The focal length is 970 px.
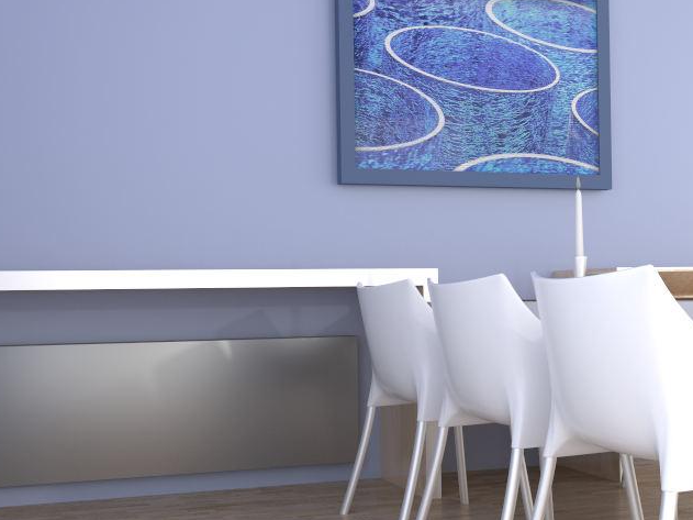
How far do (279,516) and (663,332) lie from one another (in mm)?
1800

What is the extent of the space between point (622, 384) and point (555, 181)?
2.38 metres

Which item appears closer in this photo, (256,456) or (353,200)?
(256,456)

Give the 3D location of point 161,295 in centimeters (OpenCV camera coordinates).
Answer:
(-70, 13, 370)

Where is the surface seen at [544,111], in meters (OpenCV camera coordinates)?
(0.84, -0.63, 4.21)

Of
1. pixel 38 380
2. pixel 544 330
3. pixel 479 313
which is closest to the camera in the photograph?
pixel 544 330

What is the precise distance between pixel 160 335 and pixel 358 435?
88 cm

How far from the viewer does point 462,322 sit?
2504 millimetres

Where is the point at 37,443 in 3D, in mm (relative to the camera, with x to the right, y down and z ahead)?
(-1107, 658, 3445)

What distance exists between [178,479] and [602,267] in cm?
206

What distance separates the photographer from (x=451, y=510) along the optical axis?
10.9 ft

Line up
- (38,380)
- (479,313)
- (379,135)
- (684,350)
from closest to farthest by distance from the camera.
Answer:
(684,350) → (479,313) → (38,380) → (379,135)

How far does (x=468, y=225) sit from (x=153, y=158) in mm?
1346

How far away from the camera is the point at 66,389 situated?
349 centimetres

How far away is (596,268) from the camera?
13.0 feet

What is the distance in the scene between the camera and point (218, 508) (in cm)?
341

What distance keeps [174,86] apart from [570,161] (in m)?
1.72

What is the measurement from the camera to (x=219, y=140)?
3.80 meters

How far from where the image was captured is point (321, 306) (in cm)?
391

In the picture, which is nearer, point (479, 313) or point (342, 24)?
point (479, 313)

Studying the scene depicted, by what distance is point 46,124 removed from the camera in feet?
11.7

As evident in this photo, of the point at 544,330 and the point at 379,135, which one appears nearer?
the point at 544,330

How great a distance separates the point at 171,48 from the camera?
375 centimetres
